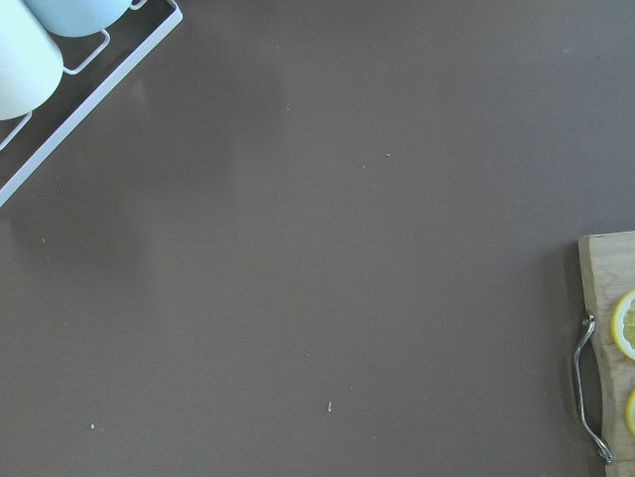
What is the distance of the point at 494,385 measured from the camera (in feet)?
1.208

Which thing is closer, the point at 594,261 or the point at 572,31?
the point at 594,261

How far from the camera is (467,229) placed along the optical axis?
1.231 ft

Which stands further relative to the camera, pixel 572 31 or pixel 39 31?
pixel 572 31

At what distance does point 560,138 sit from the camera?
1.248 ft

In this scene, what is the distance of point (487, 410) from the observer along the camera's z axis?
0.367 meters

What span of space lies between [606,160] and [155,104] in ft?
1.227

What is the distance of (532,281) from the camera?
37.3 cm

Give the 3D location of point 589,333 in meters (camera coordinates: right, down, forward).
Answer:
(0.213, 0.072, 0.361)

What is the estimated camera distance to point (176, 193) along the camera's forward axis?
37.3cm

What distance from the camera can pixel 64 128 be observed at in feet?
1.216

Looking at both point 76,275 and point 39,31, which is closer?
point 39,31

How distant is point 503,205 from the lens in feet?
1.235

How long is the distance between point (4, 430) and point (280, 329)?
23.1 centimetres

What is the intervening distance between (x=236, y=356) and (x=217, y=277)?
0.210 ft

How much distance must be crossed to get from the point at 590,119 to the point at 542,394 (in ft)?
0.748

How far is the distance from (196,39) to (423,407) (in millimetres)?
351

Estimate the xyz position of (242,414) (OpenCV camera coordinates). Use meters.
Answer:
(-0.059, 0.137, 0.364)

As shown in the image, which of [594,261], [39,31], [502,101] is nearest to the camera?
[39,31]

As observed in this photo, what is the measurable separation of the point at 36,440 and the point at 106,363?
81 mm

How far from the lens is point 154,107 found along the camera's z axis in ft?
1.236

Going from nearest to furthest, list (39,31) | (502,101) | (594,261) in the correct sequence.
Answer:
1. (39,31)
2. (594,261)
3. (502,101)

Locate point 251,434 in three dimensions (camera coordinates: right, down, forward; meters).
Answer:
(-0.052, 0.152, 0.363)
